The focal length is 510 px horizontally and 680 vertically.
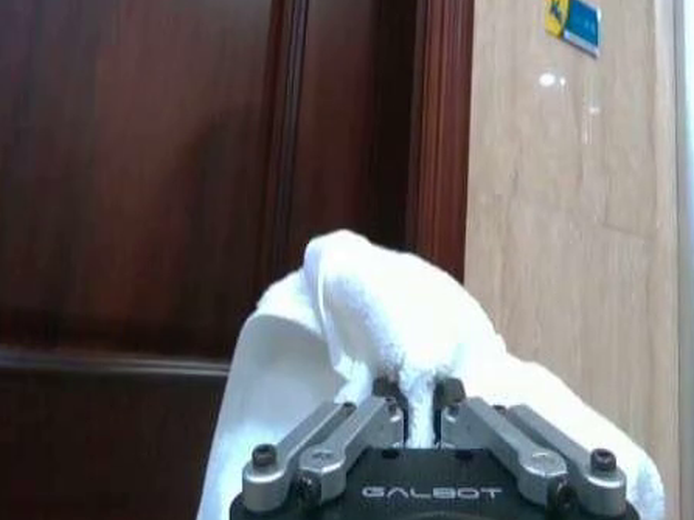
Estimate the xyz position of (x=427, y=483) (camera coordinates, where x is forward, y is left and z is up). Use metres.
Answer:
(0.134, -0.021, -0.044)

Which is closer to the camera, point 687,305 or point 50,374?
point 50,374

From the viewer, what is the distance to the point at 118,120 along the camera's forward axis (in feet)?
2.063

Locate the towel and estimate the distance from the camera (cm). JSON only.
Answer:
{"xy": [384, 314], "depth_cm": 22.0}

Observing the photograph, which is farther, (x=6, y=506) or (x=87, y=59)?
(x=87, y=59)

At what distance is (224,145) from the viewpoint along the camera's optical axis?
2.194 ft

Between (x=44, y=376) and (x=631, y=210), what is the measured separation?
853 mm

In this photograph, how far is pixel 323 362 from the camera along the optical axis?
0.242 m

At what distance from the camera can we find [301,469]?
0.138 meters

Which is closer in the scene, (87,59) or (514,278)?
(87,59)

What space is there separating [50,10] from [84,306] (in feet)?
0.868

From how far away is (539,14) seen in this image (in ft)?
2.454

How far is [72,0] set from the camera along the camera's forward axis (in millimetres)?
617

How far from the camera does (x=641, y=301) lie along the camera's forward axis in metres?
0.813

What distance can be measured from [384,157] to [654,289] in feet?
1.708

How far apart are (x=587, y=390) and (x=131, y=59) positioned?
727 mm

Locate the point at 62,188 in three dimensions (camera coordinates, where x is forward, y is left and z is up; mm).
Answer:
(606, 327, 63)

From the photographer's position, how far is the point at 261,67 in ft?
2.261
